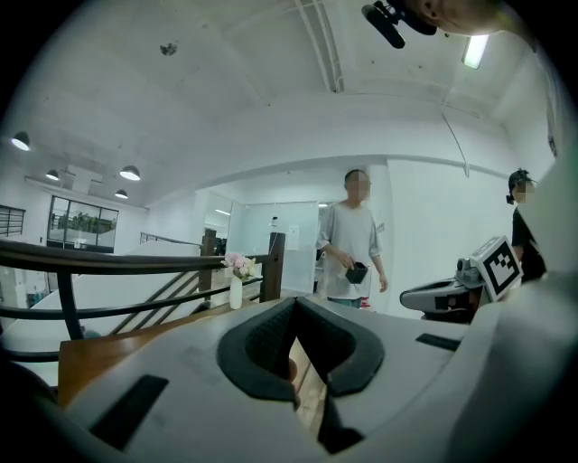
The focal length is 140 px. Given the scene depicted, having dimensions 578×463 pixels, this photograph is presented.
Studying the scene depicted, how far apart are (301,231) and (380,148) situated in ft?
8.448

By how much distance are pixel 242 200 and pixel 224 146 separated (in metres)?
2.154

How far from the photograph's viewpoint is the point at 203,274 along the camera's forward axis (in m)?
2.043

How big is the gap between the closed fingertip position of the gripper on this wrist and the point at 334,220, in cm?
101.6

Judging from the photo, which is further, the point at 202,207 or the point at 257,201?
the point at 257,201

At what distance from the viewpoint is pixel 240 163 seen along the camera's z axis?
1.879 metres

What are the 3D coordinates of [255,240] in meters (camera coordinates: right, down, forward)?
(-1.100, 0.302, 3.955)

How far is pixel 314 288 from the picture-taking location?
3294 mm

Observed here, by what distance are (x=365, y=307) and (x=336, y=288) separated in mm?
790

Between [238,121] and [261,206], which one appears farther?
[261,206]

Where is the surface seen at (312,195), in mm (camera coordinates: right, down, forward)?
(504, -899, 3431)

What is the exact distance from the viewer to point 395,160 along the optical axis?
45.71 inches

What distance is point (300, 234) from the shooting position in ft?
11.468

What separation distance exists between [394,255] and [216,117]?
375.0 cm

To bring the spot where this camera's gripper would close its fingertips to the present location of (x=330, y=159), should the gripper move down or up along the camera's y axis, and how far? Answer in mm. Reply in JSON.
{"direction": "up", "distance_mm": 862}

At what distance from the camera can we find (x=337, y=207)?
1.070 meters

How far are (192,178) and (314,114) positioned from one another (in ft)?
8.493

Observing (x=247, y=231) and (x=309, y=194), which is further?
(x=247, y=231)

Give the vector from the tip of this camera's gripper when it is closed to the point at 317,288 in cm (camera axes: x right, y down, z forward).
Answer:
(65.4, 148.5, 331.6)

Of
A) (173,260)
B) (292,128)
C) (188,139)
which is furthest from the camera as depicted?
(188,139)

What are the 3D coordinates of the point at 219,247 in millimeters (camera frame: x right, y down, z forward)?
(-2095, 479, 3675)

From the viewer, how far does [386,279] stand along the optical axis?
1.179 meters

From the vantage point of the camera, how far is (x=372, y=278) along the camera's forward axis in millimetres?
1952

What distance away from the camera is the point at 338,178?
3221 millimetres

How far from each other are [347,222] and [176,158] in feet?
15.007

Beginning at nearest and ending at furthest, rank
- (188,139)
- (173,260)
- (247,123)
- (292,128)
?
(173,260), (292,128), (247,123), (188,139)

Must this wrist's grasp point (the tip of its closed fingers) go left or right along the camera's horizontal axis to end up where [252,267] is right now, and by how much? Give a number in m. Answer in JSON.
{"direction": "left", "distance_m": 0.235}
